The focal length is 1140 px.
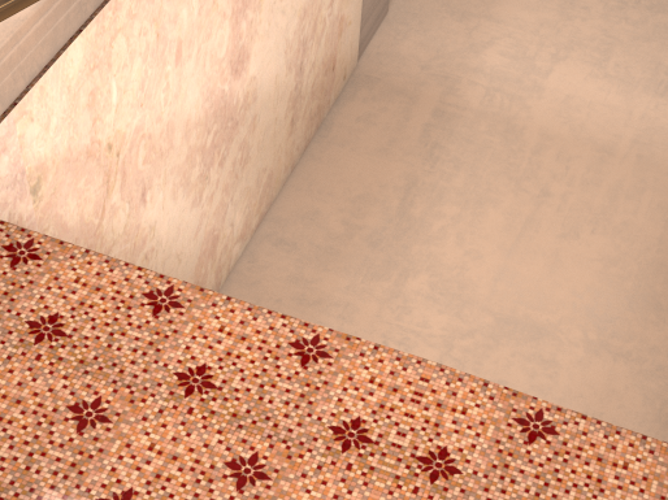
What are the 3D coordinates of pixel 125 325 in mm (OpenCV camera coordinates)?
(-731, 267, 4043)

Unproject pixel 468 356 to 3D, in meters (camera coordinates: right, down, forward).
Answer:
(0.93, 0.73, 7.82)

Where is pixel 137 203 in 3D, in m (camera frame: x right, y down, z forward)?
(-1.06, -0.25, 6.27)

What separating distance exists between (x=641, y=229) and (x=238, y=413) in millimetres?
5672

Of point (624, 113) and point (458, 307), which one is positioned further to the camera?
point (624, 113)

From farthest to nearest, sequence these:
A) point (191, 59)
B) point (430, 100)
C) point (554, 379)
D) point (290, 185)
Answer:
point (430, 100), point (290, 185), point (554, 379), point (191, 59)

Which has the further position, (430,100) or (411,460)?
(430,100)

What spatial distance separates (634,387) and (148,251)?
342cm

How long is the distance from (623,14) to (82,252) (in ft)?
25.0

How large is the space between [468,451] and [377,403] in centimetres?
35

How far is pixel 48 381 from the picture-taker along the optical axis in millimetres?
3859

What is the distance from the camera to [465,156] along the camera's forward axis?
9207 mm

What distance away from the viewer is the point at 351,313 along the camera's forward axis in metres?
8.03

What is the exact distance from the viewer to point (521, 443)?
12.4 feet

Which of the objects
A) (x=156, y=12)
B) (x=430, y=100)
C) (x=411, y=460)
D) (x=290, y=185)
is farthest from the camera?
(x=430, y=100)

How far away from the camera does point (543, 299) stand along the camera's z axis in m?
8.21

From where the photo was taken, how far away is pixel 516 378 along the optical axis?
7707 millimetres

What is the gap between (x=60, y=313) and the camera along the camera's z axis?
4062 mm

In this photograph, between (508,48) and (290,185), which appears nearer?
(290,185)

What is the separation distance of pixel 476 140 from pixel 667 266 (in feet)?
6.15

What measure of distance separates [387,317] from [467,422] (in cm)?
420

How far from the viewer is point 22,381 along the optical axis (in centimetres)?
386

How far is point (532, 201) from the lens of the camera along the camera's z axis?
29.2 feet
